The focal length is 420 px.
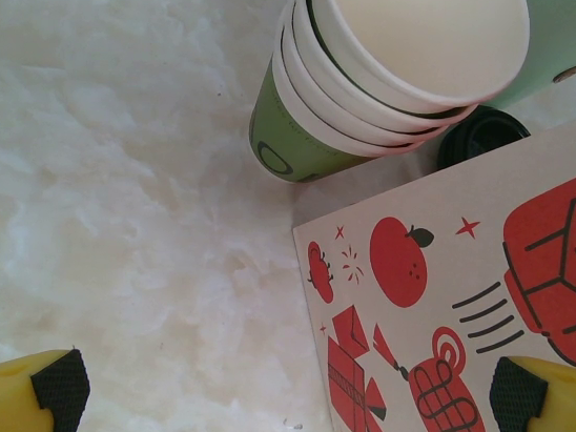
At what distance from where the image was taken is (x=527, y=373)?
82 mm

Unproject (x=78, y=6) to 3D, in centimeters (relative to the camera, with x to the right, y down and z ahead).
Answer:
(-13.3, -13.3, 26.1)

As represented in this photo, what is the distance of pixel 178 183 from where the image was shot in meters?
0.261

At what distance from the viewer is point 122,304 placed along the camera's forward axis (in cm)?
23.6

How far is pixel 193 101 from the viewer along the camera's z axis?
0.274 metres

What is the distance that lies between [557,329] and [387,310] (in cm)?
7.8

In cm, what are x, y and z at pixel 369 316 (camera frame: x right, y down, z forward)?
(3.9, 4.8, 19.7)

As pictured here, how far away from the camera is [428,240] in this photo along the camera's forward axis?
153mm

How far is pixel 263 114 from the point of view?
0.223 m

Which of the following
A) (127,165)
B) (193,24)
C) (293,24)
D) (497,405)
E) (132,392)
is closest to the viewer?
(497,405)

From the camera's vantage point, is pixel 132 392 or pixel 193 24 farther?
pixel 193 24

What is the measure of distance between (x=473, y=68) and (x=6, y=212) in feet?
0.790

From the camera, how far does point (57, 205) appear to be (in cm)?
23.5

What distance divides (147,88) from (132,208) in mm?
79

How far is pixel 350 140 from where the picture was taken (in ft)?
0.592

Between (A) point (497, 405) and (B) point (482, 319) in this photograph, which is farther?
(B) point (482, 319)

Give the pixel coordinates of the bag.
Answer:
(482, 314)

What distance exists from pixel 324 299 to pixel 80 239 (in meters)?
0.146
